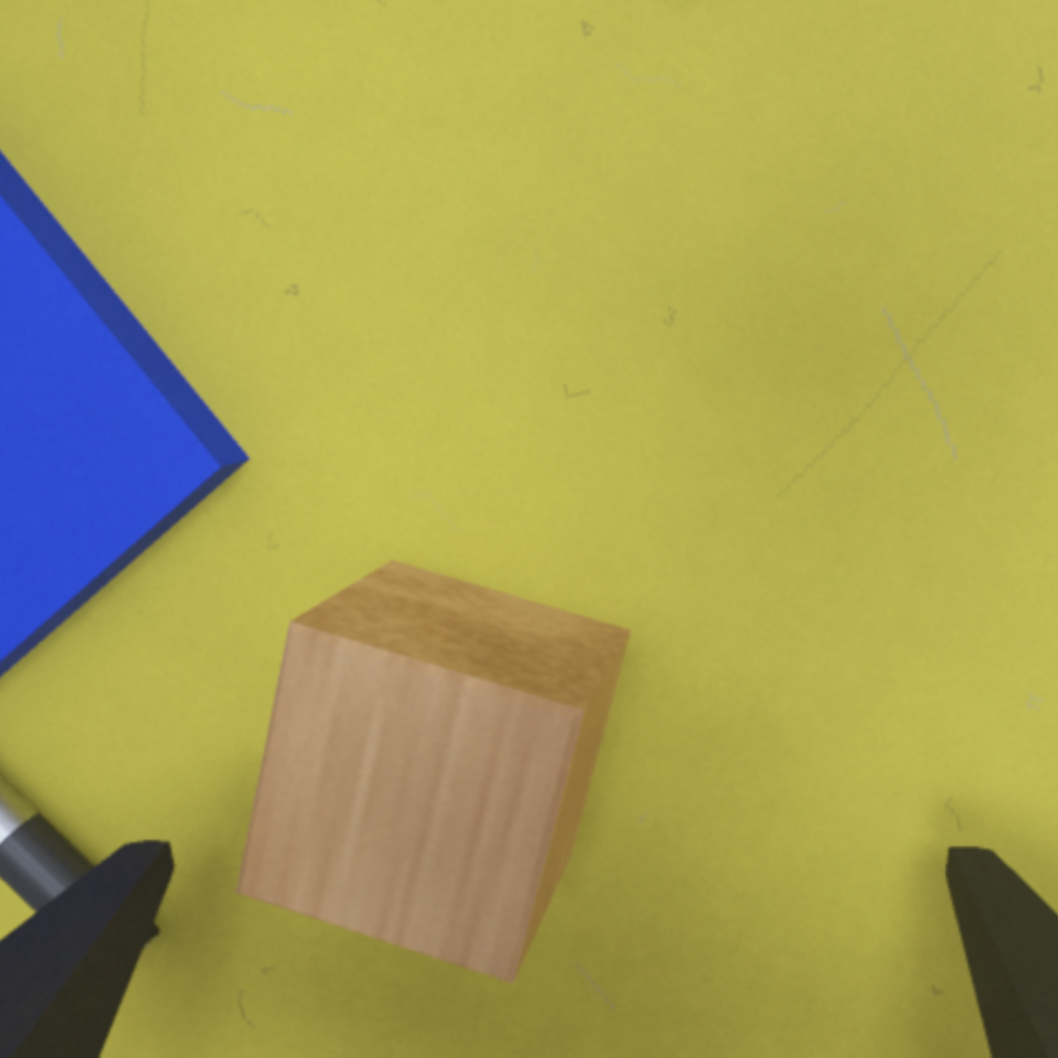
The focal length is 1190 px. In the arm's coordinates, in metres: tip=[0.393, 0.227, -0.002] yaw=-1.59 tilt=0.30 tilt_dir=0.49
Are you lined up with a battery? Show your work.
Battery: pixel (5, 829)
Going straight down, the gripper lands at: (597, 776)
Error right in the image ≈ -0.092 m
Error up in the image ≈ -0.012 m
Image right, in the arm's axes = (cos(yaw), sin(yaw)) = (cos(-1.59), sin(-1.59)) = (-0.019, -1.000)
Image up, in the arm's axes = (-sin(yaw), cos(yaw)) = (1.000, -0.019)
Move = error right × image right + error up × image up = -0.092 × (-0.019, -1.000) + (-0.012) × (1.000, -0.019) = (-0.010, 0.092) m
Target = tip + move = (0.393, 0.227) + (-0.010, 0.092) = (0.383, 0.319) m
Length of the move = √((-0.010)² + 0.092²) = 0.093 m
Lined up (within 0.02 m)? 0.093 ≥ 0.02, so no
